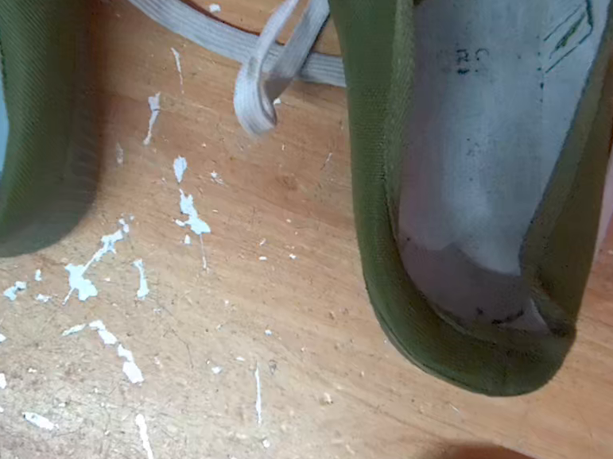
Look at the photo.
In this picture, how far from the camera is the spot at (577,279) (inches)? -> 6.9 in.
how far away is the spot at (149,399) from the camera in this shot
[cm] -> 23.0 cm or so.
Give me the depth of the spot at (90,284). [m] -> 0.231 m from the camera.
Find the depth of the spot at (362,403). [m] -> Estimated at 0.225 m.
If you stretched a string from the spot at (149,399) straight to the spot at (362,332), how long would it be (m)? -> About 0.093 m.
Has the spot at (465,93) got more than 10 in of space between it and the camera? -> no
